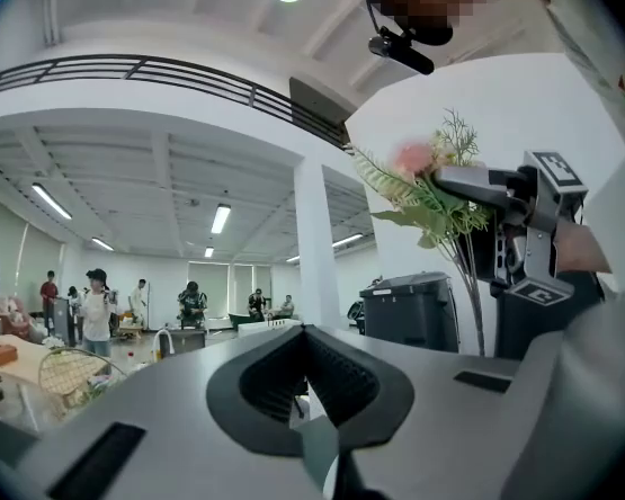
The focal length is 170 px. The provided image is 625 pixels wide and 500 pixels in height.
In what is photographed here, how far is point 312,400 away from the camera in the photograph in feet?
3.98

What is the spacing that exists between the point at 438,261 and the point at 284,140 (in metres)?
1.95

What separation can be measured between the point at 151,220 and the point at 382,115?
463.2cm

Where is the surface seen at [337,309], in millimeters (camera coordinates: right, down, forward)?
(206, 487, 1361)

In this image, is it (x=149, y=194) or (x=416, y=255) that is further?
(x=149, y=194)

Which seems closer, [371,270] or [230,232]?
[230,232]

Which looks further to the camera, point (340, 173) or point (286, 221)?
point (286, 221)

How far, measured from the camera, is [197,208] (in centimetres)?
269.0

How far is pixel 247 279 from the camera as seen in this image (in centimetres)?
546.6

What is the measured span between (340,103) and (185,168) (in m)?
3.53

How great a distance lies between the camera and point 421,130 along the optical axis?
5.118 feet

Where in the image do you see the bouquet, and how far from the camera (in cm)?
[426,177], 15.3 cm

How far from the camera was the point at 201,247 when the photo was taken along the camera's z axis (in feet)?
14.90

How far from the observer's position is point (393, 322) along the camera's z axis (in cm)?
96.8

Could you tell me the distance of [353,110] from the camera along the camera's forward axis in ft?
10.82

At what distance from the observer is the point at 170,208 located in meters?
2.34

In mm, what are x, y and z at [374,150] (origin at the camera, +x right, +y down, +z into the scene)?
(874, -1374, 2085)

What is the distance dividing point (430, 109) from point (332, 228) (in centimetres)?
324.2
